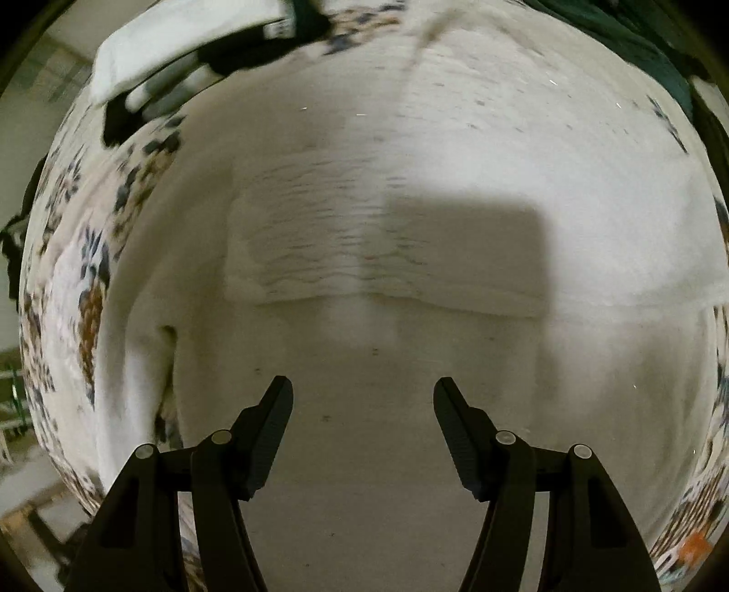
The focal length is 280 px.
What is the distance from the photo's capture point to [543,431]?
13.5 centimetres

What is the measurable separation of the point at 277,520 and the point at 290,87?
34.6 cm

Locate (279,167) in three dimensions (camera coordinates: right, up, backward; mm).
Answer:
(-58, 98, -172)

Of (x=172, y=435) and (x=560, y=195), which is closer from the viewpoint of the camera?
(x=560, y=195)

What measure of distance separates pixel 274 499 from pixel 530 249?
23.9 cm

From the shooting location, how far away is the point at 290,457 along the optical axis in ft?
0.530

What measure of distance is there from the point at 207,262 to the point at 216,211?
3.9 centimetres

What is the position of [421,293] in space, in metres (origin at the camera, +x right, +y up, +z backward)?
(0.033, 0.008, -0.155)

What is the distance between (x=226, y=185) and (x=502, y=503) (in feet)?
0.763

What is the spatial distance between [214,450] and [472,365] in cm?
13.3

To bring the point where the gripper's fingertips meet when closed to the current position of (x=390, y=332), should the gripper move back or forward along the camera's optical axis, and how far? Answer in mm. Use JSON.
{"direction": "forward", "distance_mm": 27}

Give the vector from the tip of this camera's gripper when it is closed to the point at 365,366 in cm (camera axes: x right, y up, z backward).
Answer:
(0.0, 0.3, -2.8)

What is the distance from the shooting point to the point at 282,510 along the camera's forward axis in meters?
0.160

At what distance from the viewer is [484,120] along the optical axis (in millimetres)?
151

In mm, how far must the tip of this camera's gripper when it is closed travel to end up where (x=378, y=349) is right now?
31

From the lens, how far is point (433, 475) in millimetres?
146

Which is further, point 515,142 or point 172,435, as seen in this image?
point 172,435

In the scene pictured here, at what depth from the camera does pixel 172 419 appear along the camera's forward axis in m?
0.180

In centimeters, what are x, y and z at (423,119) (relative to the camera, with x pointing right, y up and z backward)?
(4.2, 13.0, -15.9)

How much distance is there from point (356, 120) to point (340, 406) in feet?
0.622

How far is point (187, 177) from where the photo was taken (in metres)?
0.185

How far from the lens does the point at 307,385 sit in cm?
16.2

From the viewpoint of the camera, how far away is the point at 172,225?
184 mm

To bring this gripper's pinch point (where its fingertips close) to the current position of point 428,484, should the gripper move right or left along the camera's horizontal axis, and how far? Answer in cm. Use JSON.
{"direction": "right", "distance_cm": 4.0}

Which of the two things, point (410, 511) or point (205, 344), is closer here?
point (410, 511)
